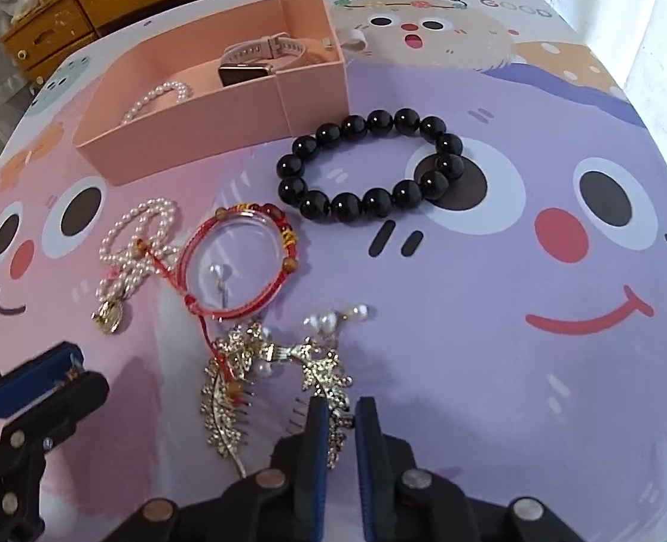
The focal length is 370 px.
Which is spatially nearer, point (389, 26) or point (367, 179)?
point (367, 179)

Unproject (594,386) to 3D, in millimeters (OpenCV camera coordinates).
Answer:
(122, 51, 132)

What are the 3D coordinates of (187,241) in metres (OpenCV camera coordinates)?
(-0.079, -0.017, 0.187)

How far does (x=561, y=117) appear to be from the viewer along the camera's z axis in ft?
0.666

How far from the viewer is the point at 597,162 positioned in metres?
0.185

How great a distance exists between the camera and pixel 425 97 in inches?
8.55

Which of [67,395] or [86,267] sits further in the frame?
[86,267]

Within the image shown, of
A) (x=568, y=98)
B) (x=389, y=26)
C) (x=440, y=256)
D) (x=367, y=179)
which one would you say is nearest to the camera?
(x=440, y=256)

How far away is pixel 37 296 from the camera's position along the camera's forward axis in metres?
0.194

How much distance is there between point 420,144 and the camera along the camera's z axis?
0.653 feet

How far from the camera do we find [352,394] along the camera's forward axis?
0.481 feet

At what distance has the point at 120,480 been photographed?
0.139 meters

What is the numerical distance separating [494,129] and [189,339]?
0.693ft

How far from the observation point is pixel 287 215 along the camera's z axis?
18.8cm

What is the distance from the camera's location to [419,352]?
0.151 m

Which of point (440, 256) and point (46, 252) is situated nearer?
point (440, 256)

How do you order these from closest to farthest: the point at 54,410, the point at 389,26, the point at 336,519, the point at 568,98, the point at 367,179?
the point at 54,410, the point at 336,519, the point at 367,179, the point at 568,98, the point at 389,26

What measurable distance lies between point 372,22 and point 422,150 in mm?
171

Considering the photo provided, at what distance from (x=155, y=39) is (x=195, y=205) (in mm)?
174

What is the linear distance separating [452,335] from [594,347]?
75 mm

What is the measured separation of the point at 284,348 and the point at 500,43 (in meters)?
0.296

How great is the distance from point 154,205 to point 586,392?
10.07 inches

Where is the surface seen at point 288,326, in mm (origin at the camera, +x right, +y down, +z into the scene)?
(-20, 25, 162)
